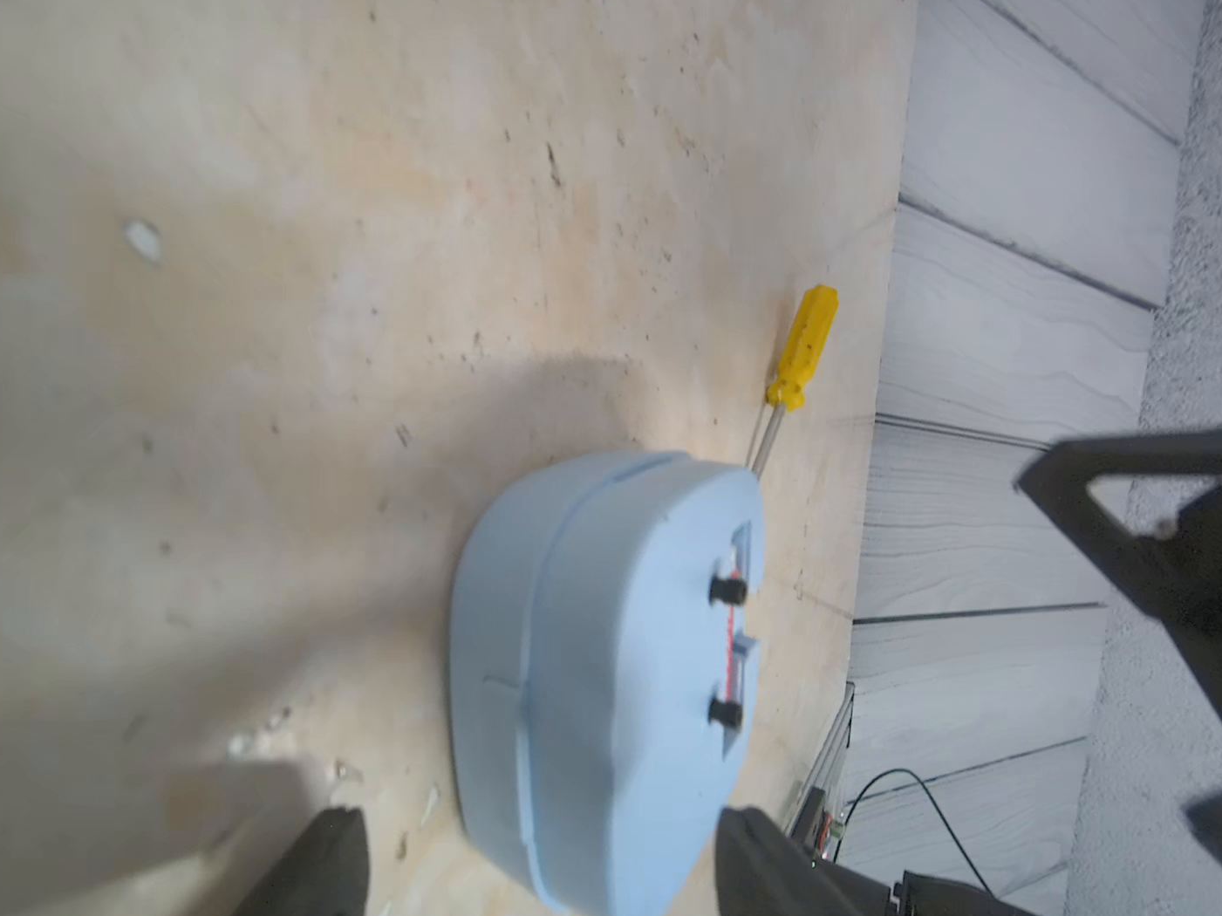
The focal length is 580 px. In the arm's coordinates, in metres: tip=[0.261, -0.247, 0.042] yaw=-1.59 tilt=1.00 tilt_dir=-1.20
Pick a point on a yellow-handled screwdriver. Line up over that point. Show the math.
Yellow-handled screwdriver: pixel (815, 313)
Going straight down, the gripper lands at: (403, 763)
Gap right in the picture ≈ 0.250 m
Gap up in the picture ≈ 0.104 m
Picture right, in the arm's axes = (cos(yaw), sin(yaw)) = (cos(-1.59), sin(-1.59)) = (-0.019, -1.000)
Picture up, in the arm's axes = (-sin(yaw), cos(yaw)) = (1.000, -0.019)
Move = gap right × picture right + gap up × picture up = 0.250 × (-0.019, -1.000) + 0.104 × (1.000, -0.019) = (0.099, -0.252) m
Target = tip + move = (0.261, -0.247) + (0.099, -0.252) = (0.360, -0.499) m
Length of the move = √(0.099² + (-0.252)²) = 0.271 m
Lined up before the move (within 0.02 m)? 0.271 ≥ 0.02, so no
